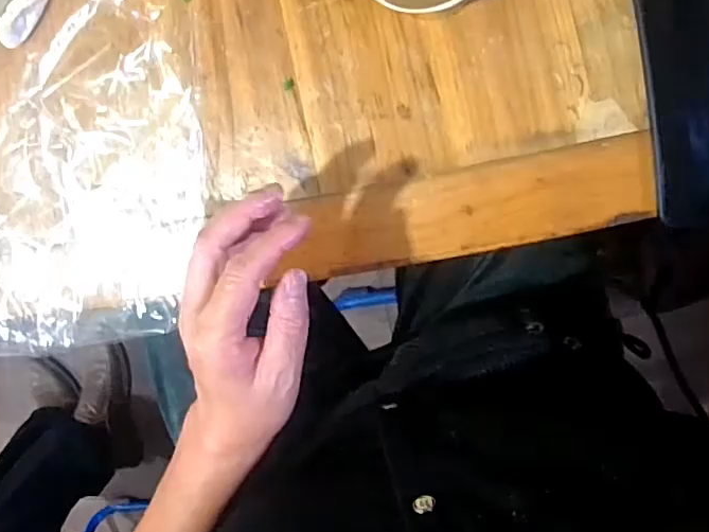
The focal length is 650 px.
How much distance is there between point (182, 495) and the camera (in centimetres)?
38.9

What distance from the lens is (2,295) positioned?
0.47 m

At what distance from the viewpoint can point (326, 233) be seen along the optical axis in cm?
41.6

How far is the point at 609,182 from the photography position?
371 mm

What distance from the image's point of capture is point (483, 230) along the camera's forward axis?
0.40m

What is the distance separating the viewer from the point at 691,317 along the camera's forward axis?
3.183 ft

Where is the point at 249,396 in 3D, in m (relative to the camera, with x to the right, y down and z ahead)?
(-0.055, 0.070, 0.340)

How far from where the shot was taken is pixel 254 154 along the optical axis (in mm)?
413

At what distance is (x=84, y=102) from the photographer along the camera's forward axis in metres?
0.42

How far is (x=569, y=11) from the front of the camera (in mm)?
355

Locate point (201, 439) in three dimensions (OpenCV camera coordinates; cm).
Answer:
(-9.0, 10.6, 37.5)
